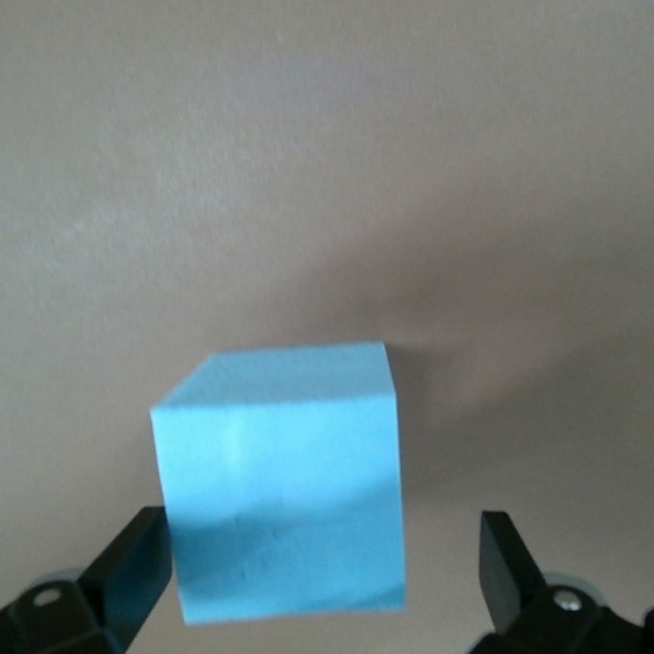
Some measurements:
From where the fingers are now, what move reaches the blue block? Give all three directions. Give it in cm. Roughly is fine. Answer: 1 centimetre to the left; 4 centimetres up; 4 centimetres back
